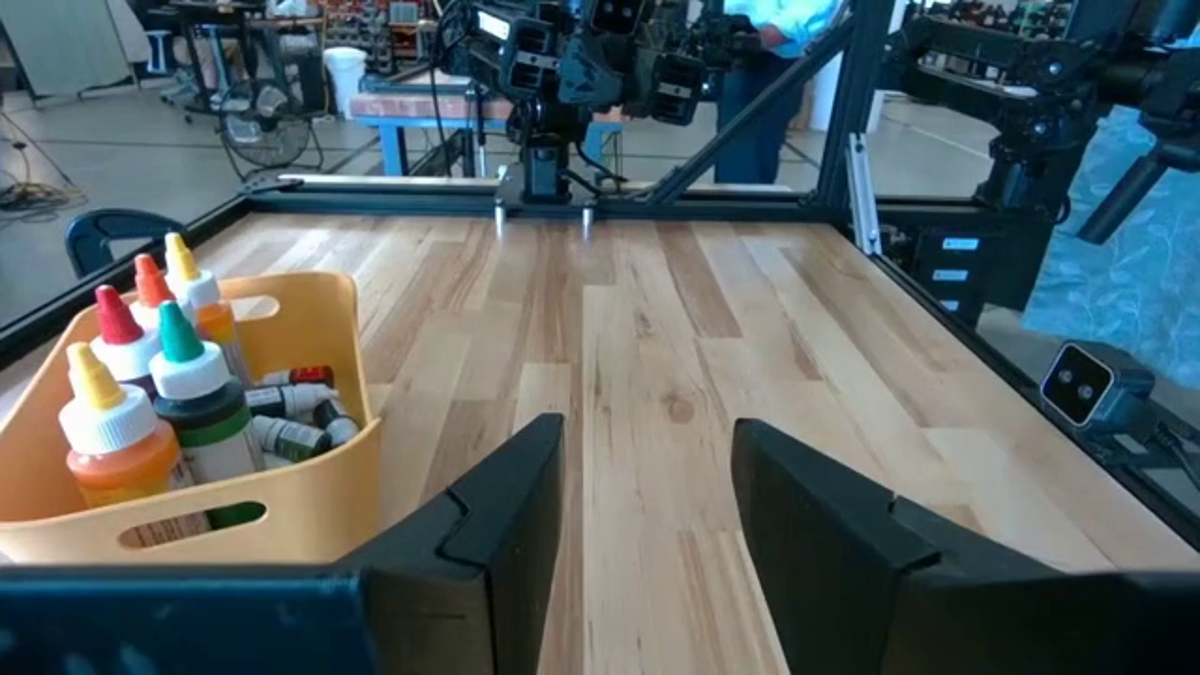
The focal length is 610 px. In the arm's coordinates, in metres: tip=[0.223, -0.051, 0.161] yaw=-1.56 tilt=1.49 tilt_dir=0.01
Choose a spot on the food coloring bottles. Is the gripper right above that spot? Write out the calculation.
Food coloring bottles: pixel (190, 387)
Where the gripper would land: below the image
Gap right in the image: about -0.185 m
Gap up in the image: about 0.135 m
Image right, in the arm's axes = (cos(yaw), sin(yaw)) = (cos(-1.56), sin(-1.56)) = (0.011, -1.000)
Image up, in the arm's axes = (-sin(yaw), cos(yaw)) = (1.000, 0.011)
Move = gap right * image right + gap up * image up = -0.185 * (0.011, -1.000) + 0.135 * (1.000, 0.011) = (0.133, 0.186) m
New position = tip + move = (0.223, -0.051) + (0.133, 0.186) = (0.356, 0.135) m
Length of the move = sqrt(0.133^2 + 0.186^2) = 0.229 m
Lined up (within 0.02 m)? 0.229 >= 0.02, so no
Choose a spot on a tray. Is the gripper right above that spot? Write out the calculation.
Tray: pixel (321, 475)
Where the gripper would land: below the image
Gap right in the image: about -0.118 m
Gap up in the image: about 0.104 m
Image right, in the arm's axes = (cos(yaw), sin(yaw)) = (cos(-1.56), sin(-1.56)) = (0.011, -1.000)
Image up, in the arm's axes = (-sin(yaw), cos(yaw)) = (1.000, 0.011)
Move = gap right * image right + gap up * image up = -0.118 * (0.011, -1.000) + 0.104 * (1.000, 0.011) = (0.103, 0.119) m
New position = tip + move = (0.223, -0.051) + (0.103, 0.119) = (0.326, 0.068) m
Length of the move = sqrt(0.103^2 + 0.119^2) = 0.157 m
Lined up (within 0.02 m)? 0.157 >= 0.02, so no
